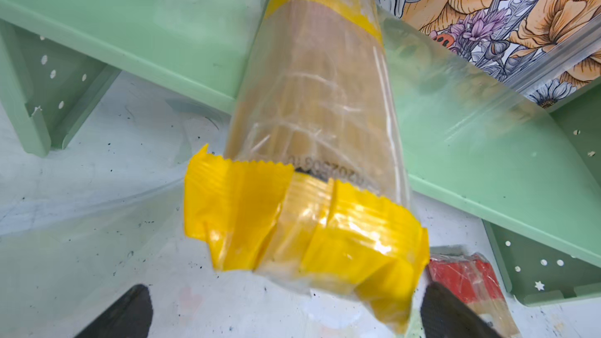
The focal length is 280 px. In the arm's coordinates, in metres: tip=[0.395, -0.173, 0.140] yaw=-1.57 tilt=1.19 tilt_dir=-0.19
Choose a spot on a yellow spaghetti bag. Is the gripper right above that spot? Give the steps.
Yellow spaghetti bag: pixel (296, 211)
Spot straight below the gripper: (286, 304)
Error right in the image ≈ -0.013 m (measured in the arm's xy plane; from this camera angle, the point appears right of the landing spot)
Error up in the image ≈ 0.014 m
Image right, in the arm's axes = (cos(yaw), sin(yaw)) = (cos(-1.57), sin(-1.57)) = (0.001, -1.000)
Image up, in the arm's axes = (-sin(yaw), cos(yaw)) = (1.000, 0.001)
Move = error right × image right + error up × image up = -0.013 × (0.001, -1.000) + 0.014 × (1.000, 0.001) = (0.014, 0.013) m
New position = tip + move = (0.395, -0.173) + (0.014, 0.013) = (0.409, -0.160) m
Length of the move = √(0.014² + 0.013²) = 0.019 m
Lined up (within 0.02 m)? 0.019 < 0.02, so yes
